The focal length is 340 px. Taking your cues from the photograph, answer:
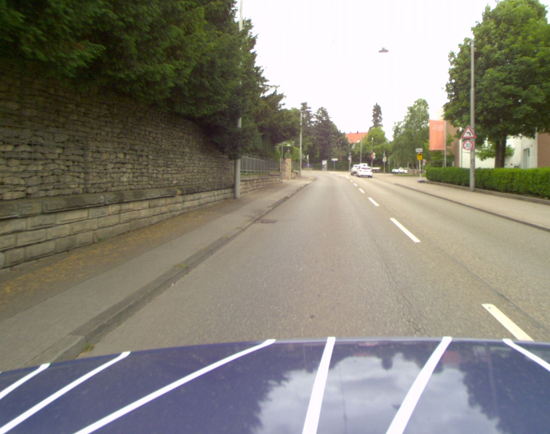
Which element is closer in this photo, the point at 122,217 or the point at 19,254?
the point at 19,254

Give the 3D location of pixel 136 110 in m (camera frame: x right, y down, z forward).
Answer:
(-2.67, -2.17, 7.16)

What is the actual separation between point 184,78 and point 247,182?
10580 millimetres

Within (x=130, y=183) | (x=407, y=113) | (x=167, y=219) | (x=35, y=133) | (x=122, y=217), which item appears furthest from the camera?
(x=407, y=113)

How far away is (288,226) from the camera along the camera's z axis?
376 inches

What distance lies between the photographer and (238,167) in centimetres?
1404

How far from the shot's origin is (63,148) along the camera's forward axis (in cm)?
600

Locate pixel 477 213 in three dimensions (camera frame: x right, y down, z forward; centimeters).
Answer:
(733, -8, 1143)

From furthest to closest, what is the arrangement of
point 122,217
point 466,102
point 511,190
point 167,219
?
point 466,102
point 511,190
point 167,219
point 122,217

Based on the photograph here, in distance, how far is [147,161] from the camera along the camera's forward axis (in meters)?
8.35

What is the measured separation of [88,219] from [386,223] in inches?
266

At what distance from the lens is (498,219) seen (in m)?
9.88

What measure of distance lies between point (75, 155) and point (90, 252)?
166cm

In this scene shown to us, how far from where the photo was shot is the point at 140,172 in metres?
8.21

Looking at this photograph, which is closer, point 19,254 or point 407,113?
point 19,254

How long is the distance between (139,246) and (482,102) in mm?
20043

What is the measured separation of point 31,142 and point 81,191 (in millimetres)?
1208

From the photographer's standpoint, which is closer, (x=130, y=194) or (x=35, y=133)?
(x=35, y=133)

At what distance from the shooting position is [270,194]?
1782 centimetres

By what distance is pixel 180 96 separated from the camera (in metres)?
7.51

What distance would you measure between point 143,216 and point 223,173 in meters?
5.81

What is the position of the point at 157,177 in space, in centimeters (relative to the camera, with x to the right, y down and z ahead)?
(-276, -103, 895)

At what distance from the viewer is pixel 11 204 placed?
17.3 ft
